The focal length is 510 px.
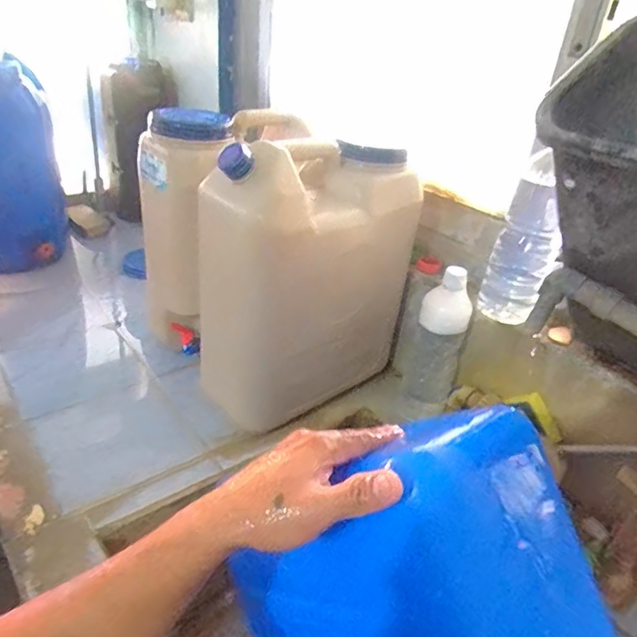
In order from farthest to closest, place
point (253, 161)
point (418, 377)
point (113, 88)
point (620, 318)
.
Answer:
point (113, 88), point (418, 377), point (253, 161), point (620, 318)

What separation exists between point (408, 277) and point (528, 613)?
0.50 m

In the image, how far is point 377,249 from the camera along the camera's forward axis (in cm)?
73.2

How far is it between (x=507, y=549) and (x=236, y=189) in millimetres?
567

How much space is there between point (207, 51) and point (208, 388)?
0.90 meters

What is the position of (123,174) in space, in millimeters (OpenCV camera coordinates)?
(-506, -373, 1331)

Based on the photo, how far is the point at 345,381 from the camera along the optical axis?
835 millimetres

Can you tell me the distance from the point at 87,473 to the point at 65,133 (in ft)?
3.06

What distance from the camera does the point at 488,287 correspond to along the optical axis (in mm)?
755

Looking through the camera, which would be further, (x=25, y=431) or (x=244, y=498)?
(x=25, y=431)

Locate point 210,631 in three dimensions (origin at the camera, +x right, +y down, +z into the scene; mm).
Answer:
(-166, 483, 791)

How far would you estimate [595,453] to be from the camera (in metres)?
0.67

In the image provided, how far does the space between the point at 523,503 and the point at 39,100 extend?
3.766 ft

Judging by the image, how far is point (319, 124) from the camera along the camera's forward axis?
1.22m

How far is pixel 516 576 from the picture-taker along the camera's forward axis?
634 millimetres

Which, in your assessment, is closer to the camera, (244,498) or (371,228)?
(244,498)

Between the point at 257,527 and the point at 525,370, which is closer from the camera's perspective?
the point at 257,527

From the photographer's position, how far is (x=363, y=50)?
1165mm

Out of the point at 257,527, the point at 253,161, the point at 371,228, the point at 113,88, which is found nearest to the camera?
the point at 257,527

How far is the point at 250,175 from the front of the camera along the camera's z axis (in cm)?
62.2

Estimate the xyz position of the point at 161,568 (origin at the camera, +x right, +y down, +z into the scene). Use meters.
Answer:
(-0.098, 0.156, 0.319)

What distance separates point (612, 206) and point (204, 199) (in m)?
0.46

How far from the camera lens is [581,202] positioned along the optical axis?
1.566ft
